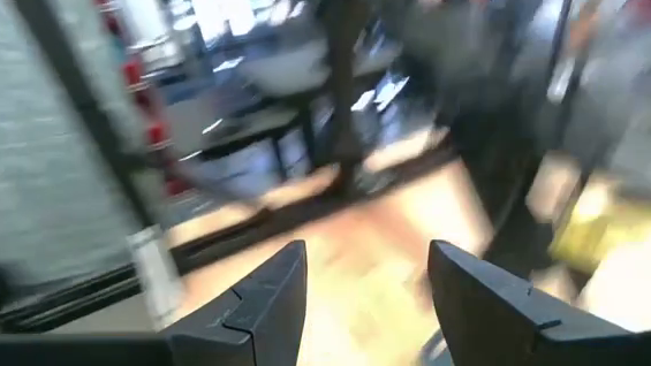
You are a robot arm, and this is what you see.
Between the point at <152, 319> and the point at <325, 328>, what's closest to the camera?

The point at <325, 328>.

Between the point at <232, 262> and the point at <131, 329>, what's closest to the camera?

The point at <131, 329>.

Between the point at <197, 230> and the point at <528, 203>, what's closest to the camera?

The point at <528, 203>.

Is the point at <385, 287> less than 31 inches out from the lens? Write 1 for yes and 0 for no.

1

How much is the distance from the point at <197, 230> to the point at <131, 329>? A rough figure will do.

9 inches.

